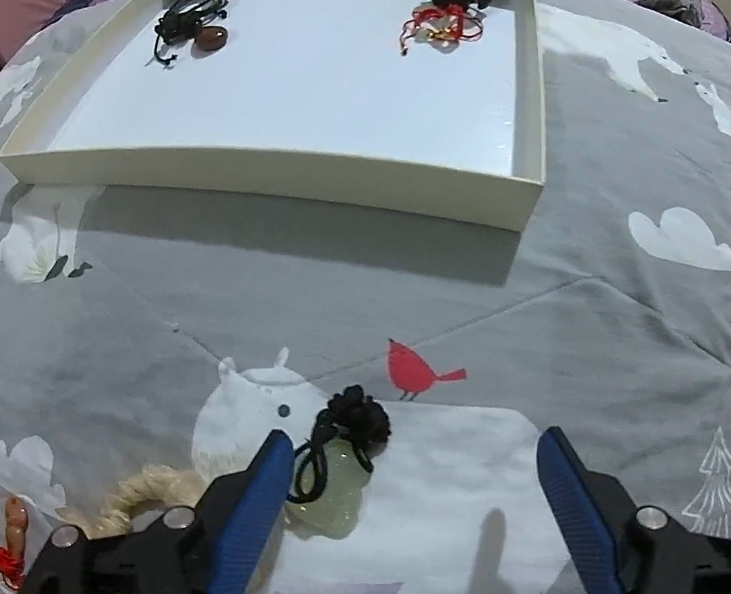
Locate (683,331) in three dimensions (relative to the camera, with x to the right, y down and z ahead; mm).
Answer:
(142, 14, 152)

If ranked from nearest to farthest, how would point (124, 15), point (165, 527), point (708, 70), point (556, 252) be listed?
point (165, 527) < point (556, 252) < point (708, 70) < point (124, 15)

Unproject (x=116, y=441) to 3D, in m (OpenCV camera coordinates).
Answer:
(-0.108, 0.059, 0.153)

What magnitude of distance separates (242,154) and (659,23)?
0.383 m

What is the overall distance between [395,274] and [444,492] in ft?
0.286

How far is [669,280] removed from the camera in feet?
0.533

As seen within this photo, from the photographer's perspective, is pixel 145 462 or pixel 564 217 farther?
pixel 564 217

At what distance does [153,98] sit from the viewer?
0.794 ft

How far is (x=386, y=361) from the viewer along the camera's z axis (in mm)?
159

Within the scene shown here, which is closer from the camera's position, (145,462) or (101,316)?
(145,462)

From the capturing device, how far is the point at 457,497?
136 mm

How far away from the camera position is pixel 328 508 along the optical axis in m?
0.134

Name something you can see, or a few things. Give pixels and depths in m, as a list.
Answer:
- white tray (288, 174): 0.174 m
- bed cover (655, 309): 0.158 m

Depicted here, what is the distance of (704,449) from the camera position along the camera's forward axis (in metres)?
0.130

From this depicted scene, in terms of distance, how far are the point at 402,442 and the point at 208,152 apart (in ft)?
0.468

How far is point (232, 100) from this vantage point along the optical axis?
0.752 ft

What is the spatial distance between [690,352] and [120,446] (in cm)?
25.3

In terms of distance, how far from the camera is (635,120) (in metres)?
0.205
